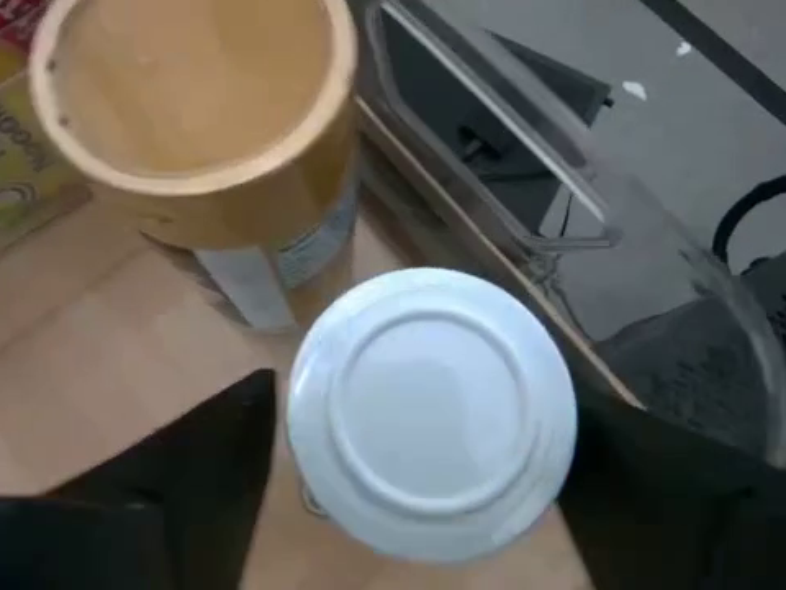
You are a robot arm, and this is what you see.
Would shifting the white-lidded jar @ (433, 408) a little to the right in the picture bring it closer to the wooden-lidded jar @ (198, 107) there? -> No
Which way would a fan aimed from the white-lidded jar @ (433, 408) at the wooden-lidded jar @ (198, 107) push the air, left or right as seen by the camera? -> Left
